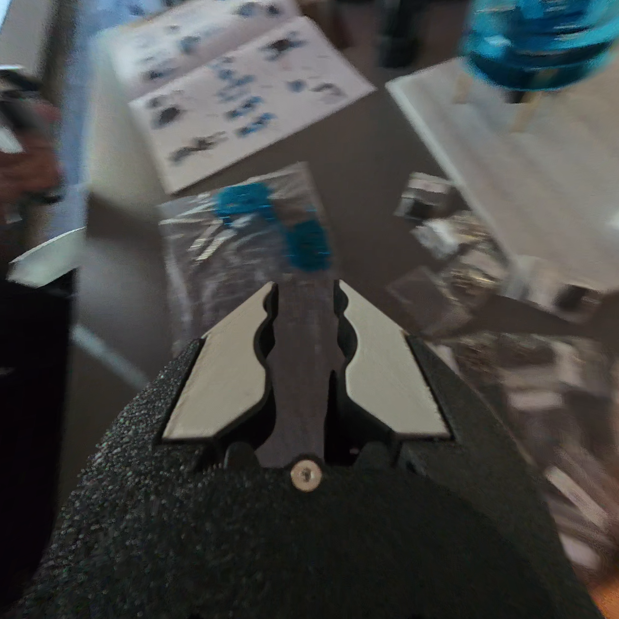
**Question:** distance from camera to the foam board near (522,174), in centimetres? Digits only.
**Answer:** 25.0

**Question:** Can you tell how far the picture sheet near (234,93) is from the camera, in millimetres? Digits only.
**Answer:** 362

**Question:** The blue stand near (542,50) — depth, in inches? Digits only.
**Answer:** 8.0

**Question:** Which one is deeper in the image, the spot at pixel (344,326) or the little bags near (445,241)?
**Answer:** little bags near (445,241)

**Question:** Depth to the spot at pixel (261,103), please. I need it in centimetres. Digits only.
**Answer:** 35.0

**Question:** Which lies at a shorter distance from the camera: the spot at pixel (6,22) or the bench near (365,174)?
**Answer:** bench near (365,174)

